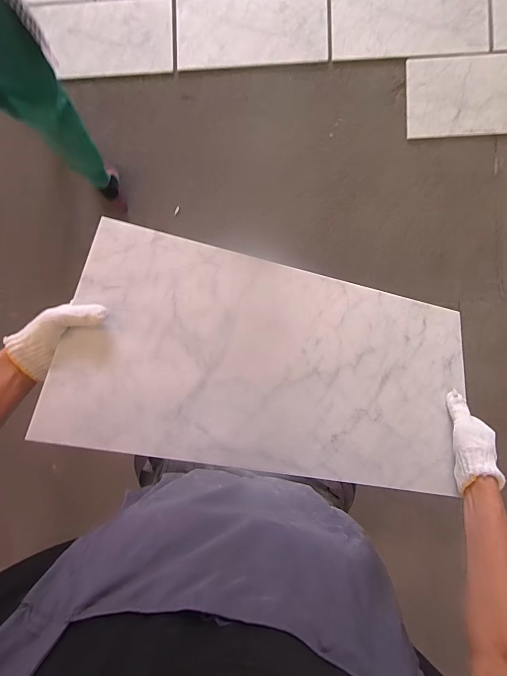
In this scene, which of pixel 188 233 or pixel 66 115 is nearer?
pixel 66 115

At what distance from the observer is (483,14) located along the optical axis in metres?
1.318

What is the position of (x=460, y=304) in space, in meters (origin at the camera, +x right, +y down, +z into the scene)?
(0.908, -0.149, 1.451)

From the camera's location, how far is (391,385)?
1.686 feet

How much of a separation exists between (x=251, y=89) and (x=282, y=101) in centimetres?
13.1

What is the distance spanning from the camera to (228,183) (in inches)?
51.64

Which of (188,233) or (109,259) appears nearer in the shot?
(109,259)

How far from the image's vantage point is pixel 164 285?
46.2 centimetres

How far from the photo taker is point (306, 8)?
4.296 ft

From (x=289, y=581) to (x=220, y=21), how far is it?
1.827 meters

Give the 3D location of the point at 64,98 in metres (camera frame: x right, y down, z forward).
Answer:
(-0.554, -0.703, 0.970)

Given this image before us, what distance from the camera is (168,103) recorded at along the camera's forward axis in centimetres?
133.5

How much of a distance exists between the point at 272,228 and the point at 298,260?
16.8 centimetres

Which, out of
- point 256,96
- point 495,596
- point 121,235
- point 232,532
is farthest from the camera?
point 256,96

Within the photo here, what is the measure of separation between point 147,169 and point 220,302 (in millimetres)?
1119

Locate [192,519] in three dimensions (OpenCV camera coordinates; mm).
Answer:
(-46, 137, 250)

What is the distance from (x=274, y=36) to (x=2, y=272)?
1558 millimetres

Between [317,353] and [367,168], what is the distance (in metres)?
1.093

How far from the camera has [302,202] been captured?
51.14 inches

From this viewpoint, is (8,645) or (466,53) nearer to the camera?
(8,645)

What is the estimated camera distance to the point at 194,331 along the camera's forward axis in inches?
17.78

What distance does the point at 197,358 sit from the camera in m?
0.444

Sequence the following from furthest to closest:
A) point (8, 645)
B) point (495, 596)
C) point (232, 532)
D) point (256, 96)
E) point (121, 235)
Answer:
1. point (256, 96)
2. point (121, 235)
3. point (495, 596)
4. point (232, 532)
5. point (8, 645)
